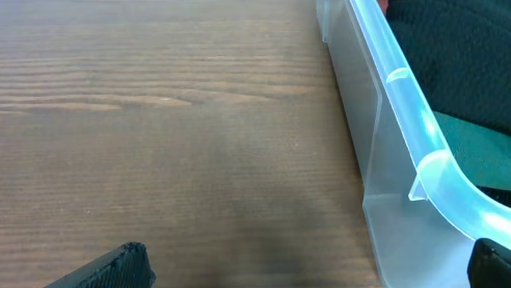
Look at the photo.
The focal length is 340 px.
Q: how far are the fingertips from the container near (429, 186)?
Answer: The fingertips are 44 mm from the container near (429, 186).
